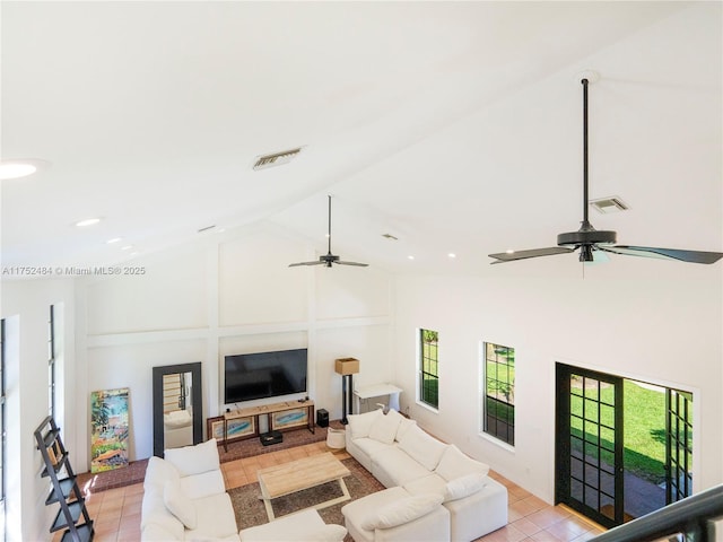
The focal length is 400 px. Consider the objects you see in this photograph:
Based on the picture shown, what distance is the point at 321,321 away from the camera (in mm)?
8734

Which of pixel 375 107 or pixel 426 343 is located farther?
pixel 426 343

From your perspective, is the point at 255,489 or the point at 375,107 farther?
the point at 255,489

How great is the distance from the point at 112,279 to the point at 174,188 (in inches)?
240

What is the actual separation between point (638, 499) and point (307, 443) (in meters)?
5.62

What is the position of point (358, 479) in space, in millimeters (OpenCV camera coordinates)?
(-46, 3368, 6543)

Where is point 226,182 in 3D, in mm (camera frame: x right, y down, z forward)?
(-742, -487, 2225)

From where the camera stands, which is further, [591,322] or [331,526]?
[591,322]

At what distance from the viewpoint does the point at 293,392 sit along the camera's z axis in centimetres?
827

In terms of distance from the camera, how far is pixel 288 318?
8.42 meters

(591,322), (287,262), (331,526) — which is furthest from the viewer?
(287,262)

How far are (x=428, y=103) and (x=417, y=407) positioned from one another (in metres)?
7.89

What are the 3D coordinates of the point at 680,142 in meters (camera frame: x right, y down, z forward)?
(1.93, -0.78, 2.46)

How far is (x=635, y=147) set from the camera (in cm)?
261

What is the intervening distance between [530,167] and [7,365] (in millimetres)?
5219

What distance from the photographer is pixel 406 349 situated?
30.3ft

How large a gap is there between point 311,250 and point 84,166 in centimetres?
749

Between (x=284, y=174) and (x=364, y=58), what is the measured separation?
5.56ft

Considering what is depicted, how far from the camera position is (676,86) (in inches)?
82.5

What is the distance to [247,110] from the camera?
1153 millimetres

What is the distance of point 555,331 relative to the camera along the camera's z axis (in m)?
5.90

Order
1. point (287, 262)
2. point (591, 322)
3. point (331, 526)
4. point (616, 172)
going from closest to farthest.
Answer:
point (616, 172)
point (331, 526)
point (591, 322)
point (287, 262)

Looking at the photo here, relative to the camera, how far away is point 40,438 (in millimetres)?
4473
